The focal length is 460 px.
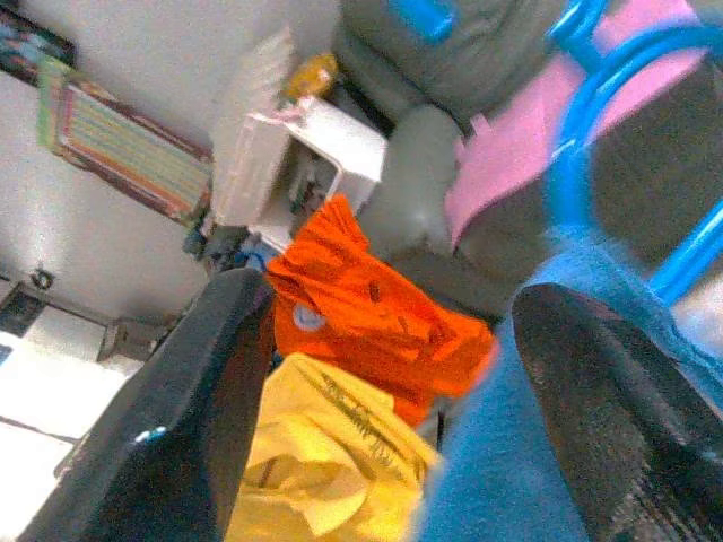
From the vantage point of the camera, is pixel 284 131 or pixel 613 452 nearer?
pixel 613 452

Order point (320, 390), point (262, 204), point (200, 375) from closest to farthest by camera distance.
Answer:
1. point (200, 375)
2. point (320, 390)
3. point (262, 204)

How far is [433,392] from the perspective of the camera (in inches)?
42.47

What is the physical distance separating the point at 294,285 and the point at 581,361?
92.0 cm

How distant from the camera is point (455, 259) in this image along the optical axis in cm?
104.9

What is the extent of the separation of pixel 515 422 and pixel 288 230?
4.341ft

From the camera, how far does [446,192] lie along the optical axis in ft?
3.68

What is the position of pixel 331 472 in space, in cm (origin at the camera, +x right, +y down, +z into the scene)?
(-5.5, 33.7, 75.9)

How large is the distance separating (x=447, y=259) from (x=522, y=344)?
0.98m

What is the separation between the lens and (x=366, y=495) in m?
0.77

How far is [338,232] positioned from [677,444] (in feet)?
3.02

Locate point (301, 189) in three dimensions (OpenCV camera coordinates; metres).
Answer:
(-0.193, -0.248, 1.396)

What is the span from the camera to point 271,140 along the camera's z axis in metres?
1.21

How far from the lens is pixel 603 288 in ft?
0.35

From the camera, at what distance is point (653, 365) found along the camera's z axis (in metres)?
0.07

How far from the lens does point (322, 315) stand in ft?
3.27

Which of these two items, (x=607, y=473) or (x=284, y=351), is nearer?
(x=607, y=473)

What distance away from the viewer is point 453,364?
3.434 feet

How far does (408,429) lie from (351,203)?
68.7 cm

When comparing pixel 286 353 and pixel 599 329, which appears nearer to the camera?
pixel 599 329

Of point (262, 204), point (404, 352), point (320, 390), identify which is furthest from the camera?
point (262, 204)

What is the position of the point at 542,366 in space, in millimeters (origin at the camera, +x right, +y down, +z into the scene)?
(35, 19, 88)

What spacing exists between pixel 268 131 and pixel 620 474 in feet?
4.01
